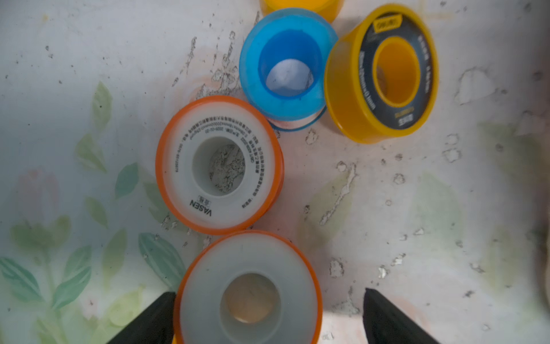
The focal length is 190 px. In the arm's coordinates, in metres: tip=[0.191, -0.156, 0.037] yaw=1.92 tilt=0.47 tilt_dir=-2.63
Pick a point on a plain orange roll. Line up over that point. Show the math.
Plain orange roll: pixel (248, 295)
Going straight down, the gripper lands at: (272, 267)
Error right in the image ≈ -0.015 m
Error up in the image ≈ -0.018 m
Image right, in the arm's axes = (cos(yaw), sin(yaw)) = (cos(1.92), sin(1.92)) = (-0.342, 0.940)
Image up, in the arm's axes = (-sin(yaw), cos(yaw)) = (-0.940, -0.342)
Move = error right × image right + error up × image up = -0.015 × (-0.342, 0.940) + (-0.018) × (-0.940, -0.342) = (0.022, -0.008) m
Target = tip + move = (0.191, -0.156) + (0.022, -0.008) = (0.213, -0.164) m
Distance to move = √(0.022² + (-0.008)²) = 0.023 m
Already lined up (within 0.02 m)? 0.023 ≥ 0.02, so no
